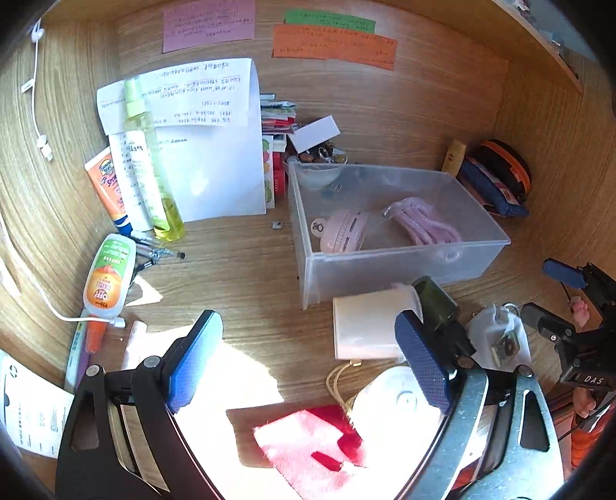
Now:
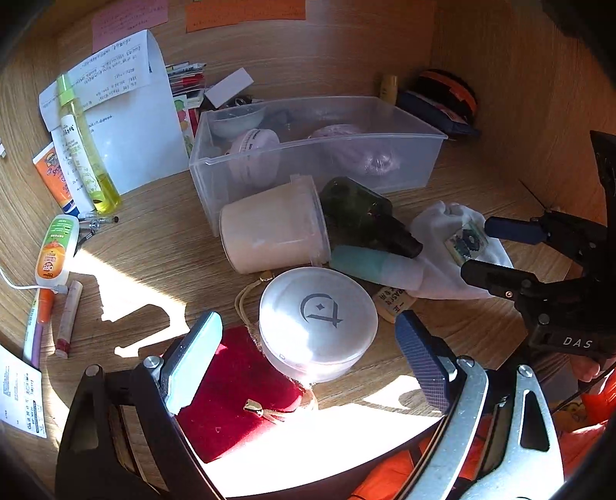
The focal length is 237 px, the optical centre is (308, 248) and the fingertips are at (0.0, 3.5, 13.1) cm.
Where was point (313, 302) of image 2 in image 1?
[404, 397]
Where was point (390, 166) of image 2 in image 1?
[456, 257]
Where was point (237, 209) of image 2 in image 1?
[349, 307]
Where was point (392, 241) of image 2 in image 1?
[455, 344]
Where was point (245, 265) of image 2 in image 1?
[348, 355]
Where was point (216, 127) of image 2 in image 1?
[301, 178]
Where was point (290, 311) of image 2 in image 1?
[389, 404]
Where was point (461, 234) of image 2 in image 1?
[503, 342]
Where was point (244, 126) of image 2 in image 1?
[324, 179]
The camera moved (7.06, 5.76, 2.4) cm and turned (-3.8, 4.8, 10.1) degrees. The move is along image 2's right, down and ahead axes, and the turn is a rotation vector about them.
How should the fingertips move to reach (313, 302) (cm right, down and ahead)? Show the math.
Match in image 1: (404, 397)
Lens distortion: too large to triangulate
Estimated depth ≈ 12.4 cm
Right of the camera = (x - centre x) × depth / focal length = (313 - 308) × 12.4 / 237 = 0.3 cm
Down from the camera = (y - centre y) × depth / focal length = (302 - 248) × 12.4 / 237 = 2.8 cm
Offset = (right, down, depth) - fingertips = (0.3, 2.8, 12.4) - (0.0, 3.5, 13.1) = (0.3, -0.7, -0.7) cm
Would closing now pinch that exact spot? yes
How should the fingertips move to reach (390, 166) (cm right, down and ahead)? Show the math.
Match in image 1: (456, 257)
Lens distortion: too large to triangulate
Estimated depth ≈ 21.9 cm
Right of the camera ≈ 8.3 cm
Down from the camera ≈ -8.3 cm
Offset = (right, down, depth) - fingertips = (8.3, -8.3, 21.9) - (0.0, 3.5, 13.1) = (8.3, -11.8, 8.8) cm
Would closing now pinch that exact spot? no
